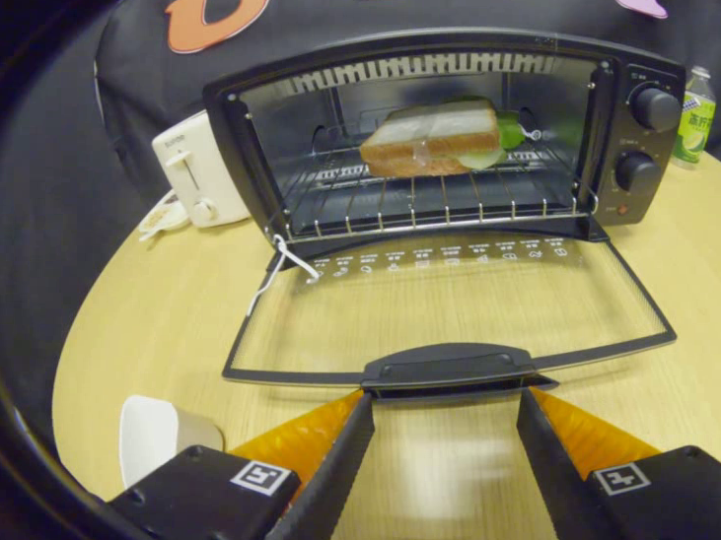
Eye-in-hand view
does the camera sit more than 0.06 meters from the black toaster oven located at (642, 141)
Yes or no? Yes
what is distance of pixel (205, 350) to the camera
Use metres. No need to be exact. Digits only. 0.24
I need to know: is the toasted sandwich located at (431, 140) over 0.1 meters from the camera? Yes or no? Yes
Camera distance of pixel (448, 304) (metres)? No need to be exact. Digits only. 0.22
